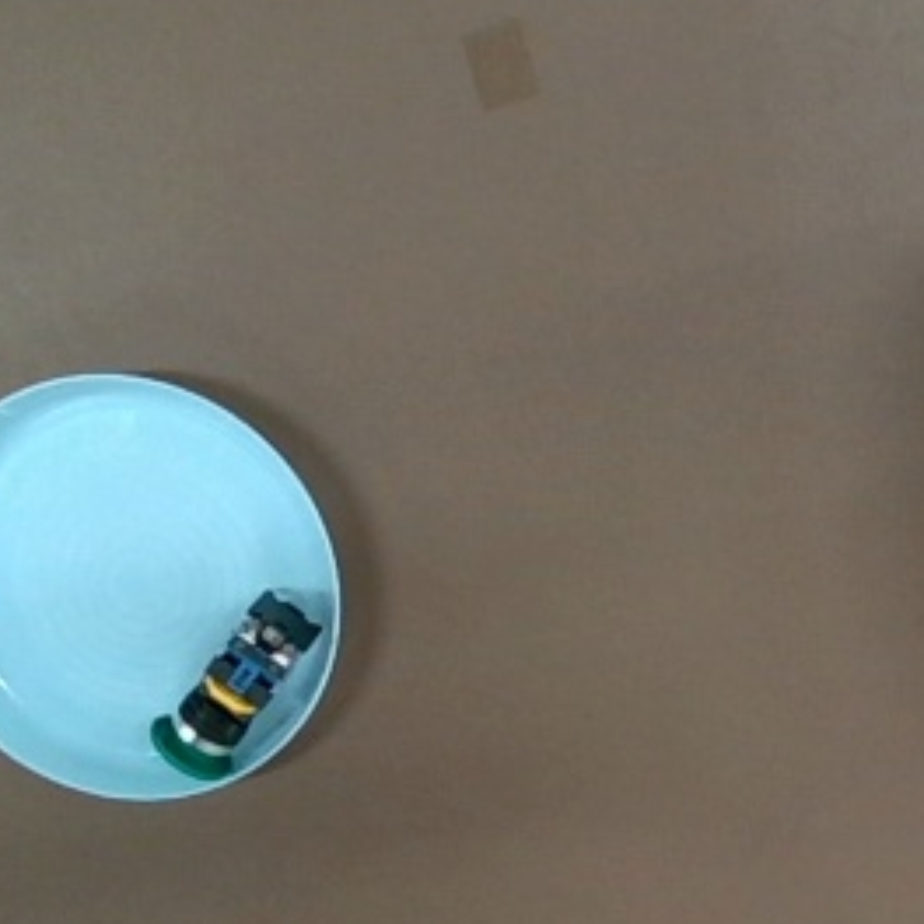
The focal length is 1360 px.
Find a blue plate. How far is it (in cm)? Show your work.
Position in the image: (71, 561)
Edges: (124, 376), (124, 799)
Apparent span = 799 - 376 = 423 px
Actual span: about 18.4 cm
Depth = focal length * actual span / apparent span = 1360 * 18.4 / 423 = 59.2 cm
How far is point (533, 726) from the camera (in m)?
0.596
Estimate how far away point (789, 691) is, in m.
0.589
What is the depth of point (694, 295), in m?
0.550
